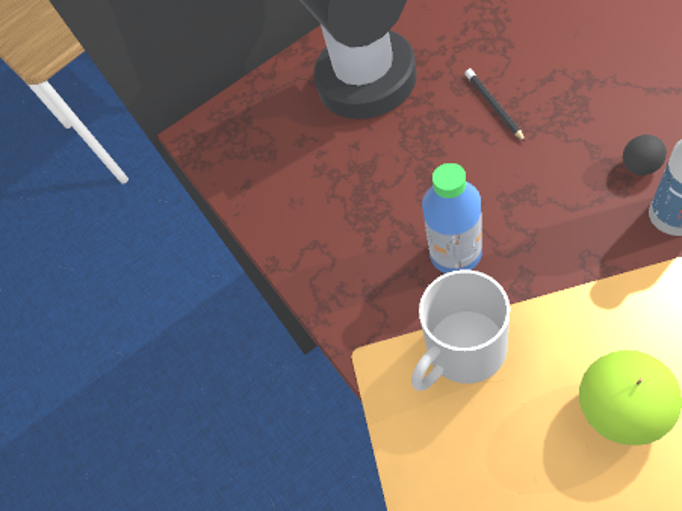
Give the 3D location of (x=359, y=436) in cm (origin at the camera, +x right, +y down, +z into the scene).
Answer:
(4.2, 42.9, 144.4)

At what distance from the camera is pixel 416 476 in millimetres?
571

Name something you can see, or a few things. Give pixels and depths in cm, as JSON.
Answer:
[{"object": "bottle", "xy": [452, 219], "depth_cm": 58.4}, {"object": "pencil", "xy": [495, 103], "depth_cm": 76.4}]

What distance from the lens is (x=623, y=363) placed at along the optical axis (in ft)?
1.689

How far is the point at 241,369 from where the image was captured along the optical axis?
1.595 meters

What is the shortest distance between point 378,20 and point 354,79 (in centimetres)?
9.6

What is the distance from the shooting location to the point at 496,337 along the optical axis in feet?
1.740

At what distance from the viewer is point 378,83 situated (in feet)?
2.575

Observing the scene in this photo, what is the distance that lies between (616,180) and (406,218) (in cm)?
23.5

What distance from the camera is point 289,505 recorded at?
1.396 metres

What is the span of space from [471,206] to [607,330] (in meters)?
0.185

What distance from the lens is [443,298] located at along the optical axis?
23.78 inches

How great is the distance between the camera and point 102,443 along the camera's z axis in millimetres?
1571

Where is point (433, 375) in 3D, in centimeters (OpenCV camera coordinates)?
(8.9, 11.6, 59.0)
